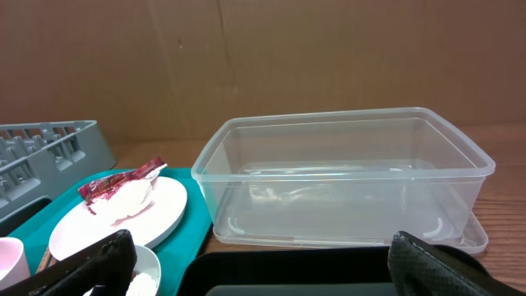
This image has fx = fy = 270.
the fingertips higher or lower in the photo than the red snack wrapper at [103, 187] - Lower.
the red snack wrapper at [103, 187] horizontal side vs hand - Left.
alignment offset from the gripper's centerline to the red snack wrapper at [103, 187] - Left by 10.1 in / down by 6.5 in.
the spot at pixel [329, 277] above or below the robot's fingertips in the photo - Below.
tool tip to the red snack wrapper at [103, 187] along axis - 11.3 in.
